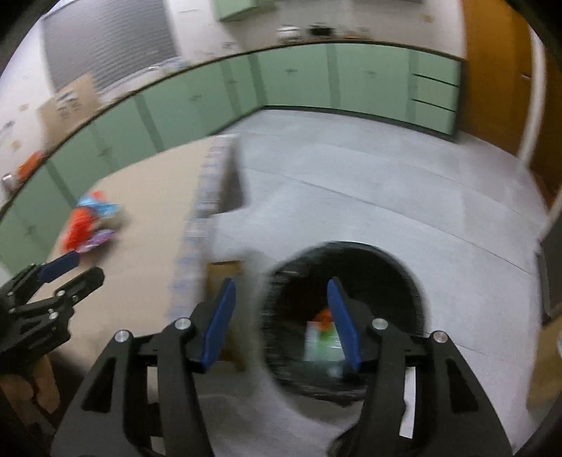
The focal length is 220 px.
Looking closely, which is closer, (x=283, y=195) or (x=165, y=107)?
(x=283, y=195)

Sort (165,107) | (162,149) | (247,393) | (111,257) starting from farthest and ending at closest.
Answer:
(162,149) → (165,107) → (247,393) → (111,257)

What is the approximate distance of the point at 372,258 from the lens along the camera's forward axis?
0.443 meters

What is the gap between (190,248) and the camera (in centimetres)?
24.6

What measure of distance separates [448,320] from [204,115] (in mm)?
2194

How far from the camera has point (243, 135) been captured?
1.758 m

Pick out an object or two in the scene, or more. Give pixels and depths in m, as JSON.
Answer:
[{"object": "bin", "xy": [397, 278], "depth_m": 0.405}]

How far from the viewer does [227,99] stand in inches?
70.62

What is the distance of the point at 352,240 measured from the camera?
82.6 cm

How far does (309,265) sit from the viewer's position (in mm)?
451

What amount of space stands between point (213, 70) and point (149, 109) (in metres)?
0.716

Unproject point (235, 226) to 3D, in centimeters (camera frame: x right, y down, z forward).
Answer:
(-22.4, -1.9, 99.1)

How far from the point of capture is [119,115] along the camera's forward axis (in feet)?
3.500

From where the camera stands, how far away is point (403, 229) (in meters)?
0.817

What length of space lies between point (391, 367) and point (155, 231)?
32.4 cm

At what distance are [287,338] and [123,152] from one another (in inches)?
65.89

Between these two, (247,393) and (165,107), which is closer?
(247,393)

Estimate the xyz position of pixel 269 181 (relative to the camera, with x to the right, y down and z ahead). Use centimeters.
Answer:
(-7.8, -27.6, 119.3)
